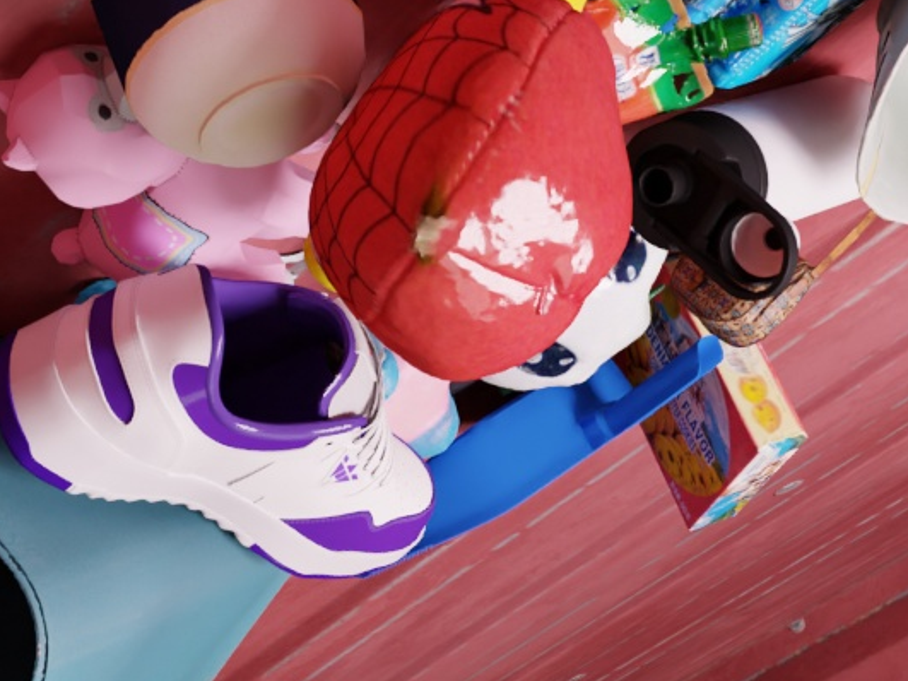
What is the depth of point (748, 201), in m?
0.736
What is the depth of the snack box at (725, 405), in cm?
104.1
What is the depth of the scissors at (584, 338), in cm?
98.3
